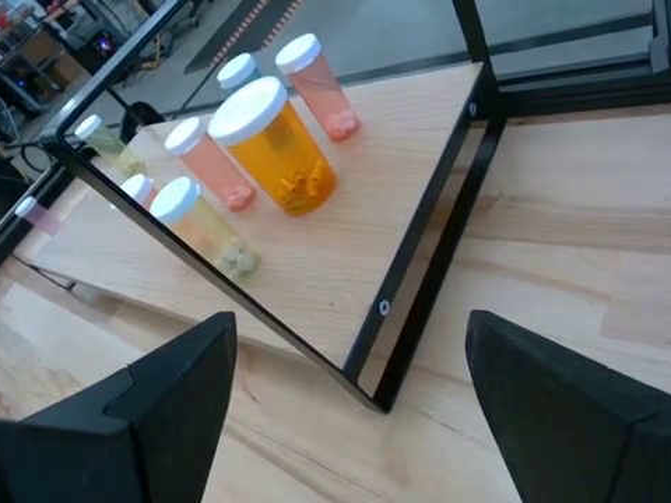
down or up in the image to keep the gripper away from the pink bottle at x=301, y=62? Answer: down
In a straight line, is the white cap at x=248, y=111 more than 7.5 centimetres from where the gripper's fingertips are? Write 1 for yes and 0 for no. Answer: 1
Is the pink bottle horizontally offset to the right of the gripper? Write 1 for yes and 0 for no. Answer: 0
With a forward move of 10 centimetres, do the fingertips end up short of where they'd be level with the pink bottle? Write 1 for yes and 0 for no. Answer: 1
